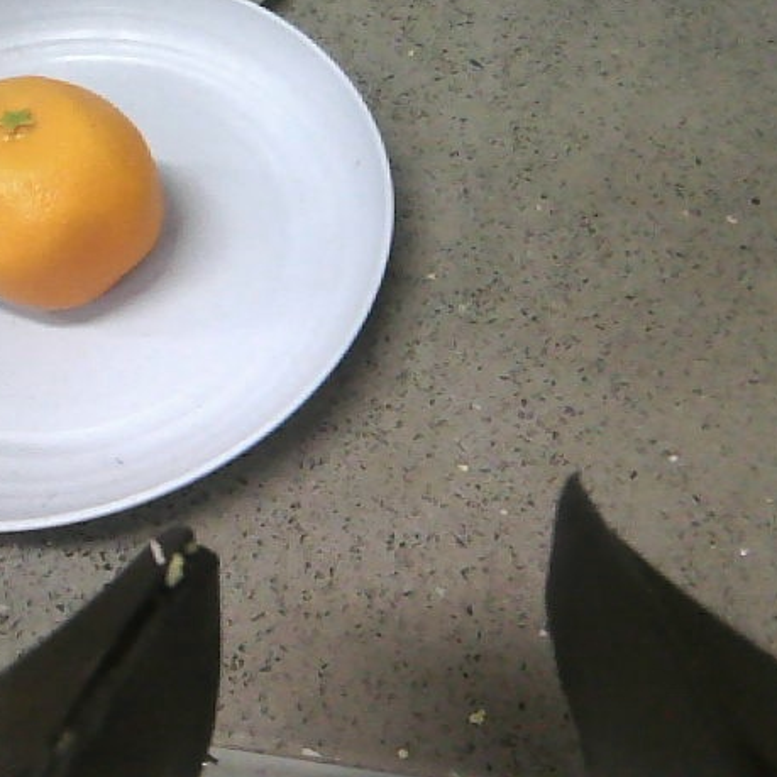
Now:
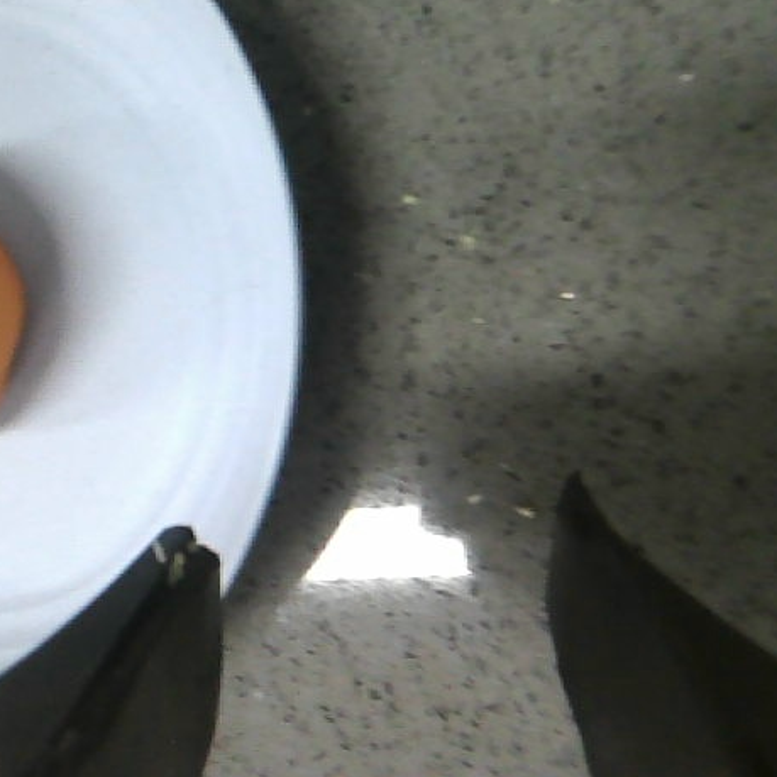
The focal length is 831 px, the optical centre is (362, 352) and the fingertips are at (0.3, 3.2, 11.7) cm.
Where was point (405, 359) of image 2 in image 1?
[404, 362]
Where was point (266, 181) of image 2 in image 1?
[357, 232]
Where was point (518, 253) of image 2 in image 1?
[492, 323]
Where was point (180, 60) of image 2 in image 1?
[319, 152]
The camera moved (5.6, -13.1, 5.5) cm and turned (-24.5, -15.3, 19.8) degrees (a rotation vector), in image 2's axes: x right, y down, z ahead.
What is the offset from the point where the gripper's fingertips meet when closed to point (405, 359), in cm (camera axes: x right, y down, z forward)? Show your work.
In image 1: (404, 362)
Lens distortion: small
Without the rotation = (404, 362) rotated by (24.5, 15.3, -19.8) degrees = (583, -80)
Shift in y = -80 - 359 = -439 px
Pixels from centre = -80 - 352 = -432 px
Depth = (focal length * move down - pixels from centre * move ahead) / shift = (831 * (-13.1) - (-432) * 5.5) / (-439) = (-10886.1 - (-2376)) / (-439) = -8510.1 / (-439) = 19.4 cm
Right of the camera = (x - centre x) * depth / focal length = (405 - 362) * 19.4 / 831 = 1.0 cm
Down from the camera = (y - centre y) * depth / focal length = (359 - 352) * 19.4 / 831 = 0.2 cm
From the fingertips = (right, down, depth) - fingertips = (1.0, 0.2, 19.4) - (0.3, 3.2, 11.7) = (0.7, -3.0, 7.7) cm
Would closing now pinch that exact spot? no
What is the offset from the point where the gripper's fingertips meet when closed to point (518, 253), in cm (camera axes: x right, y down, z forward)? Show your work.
In image 1: (492, 323)
Lens distortion: small
Without the rotation = (492, 323) rotated by (24.5, 15.3, -19.8) degrees = (676, -177)
Shift in y = -177 - 253 = -430 px
Pixels from centre = -177 - 352 = -529 px
Depth = (focal length * move down - pixels from centre * move ahead) / shift = (831 * (-13.1) - (-529) * 5.5) / (-430) = (-10886.1 - (-2909.5)) / (-430) = -7976.6 / (-430) = 18.6 cm
Right of the camera = (x - centre x) * depth / focal length = (518 - 362) * 18.6 / 831 = 3.5 cm
Down from the camera = (y - centre y) * depth / focal length = (253 - 352) * 18.6 / 831 = -2.2 cm
From the fingertips = (right, down, depth) - fingertips = (3.5, -2.2, 18.6) - (0.3, 3.2, 11.7) = (3.2, -5.4, 6.9) cm
Would closing now pinch that exact spot? no
